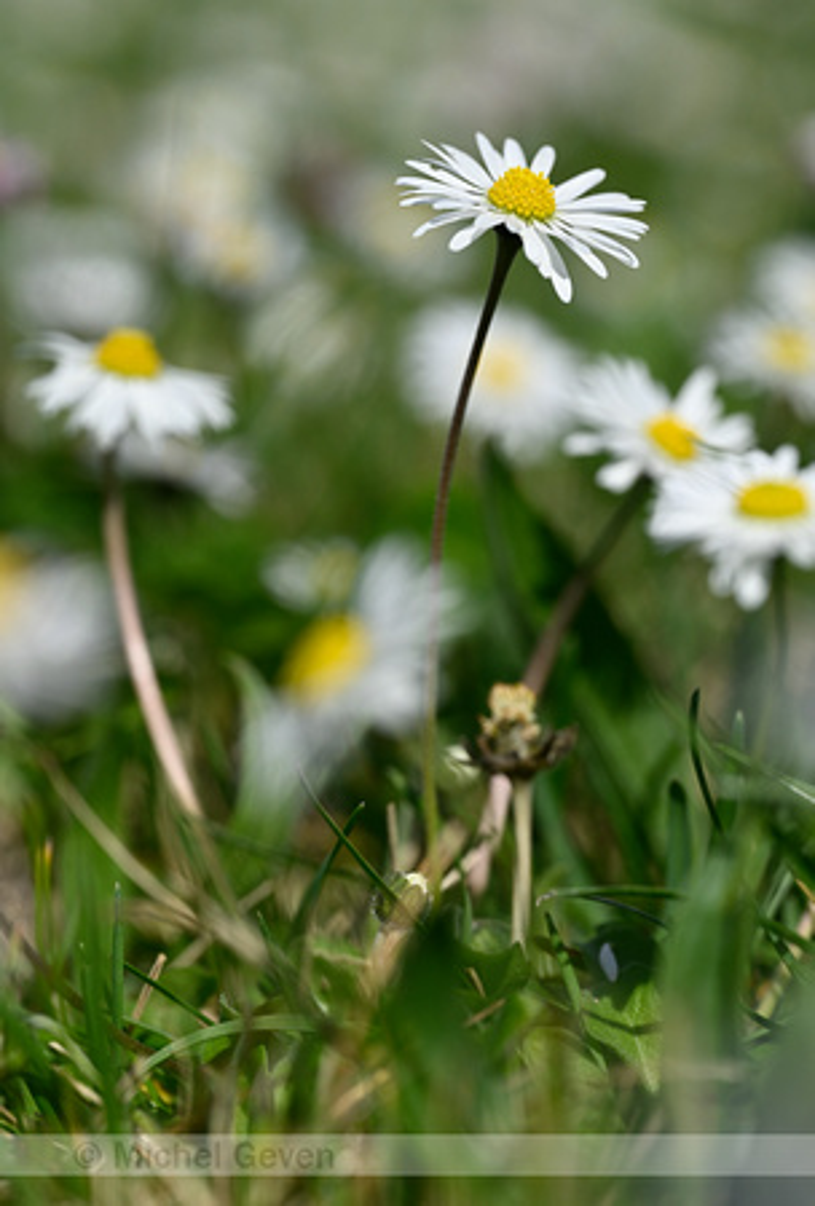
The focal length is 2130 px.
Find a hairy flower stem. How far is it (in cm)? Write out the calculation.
Position in the image: (441, 540)
Endpoints: (430, 877), (499, 229)
Size in pixels = sqrt((499 - 430)^2 + (877 - 229)^2) = 652 px
Actual size: about 5.7 cm
Depth = focal length * actual size / size in pixels = 2130 * 5.7 / 652 = 18.6 cm
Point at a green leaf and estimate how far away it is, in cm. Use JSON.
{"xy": [628, 1030], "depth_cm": 18.0}
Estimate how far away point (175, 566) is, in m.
0.27
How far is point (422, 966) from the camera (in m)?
0.17
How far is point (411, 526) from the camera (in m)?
0.28
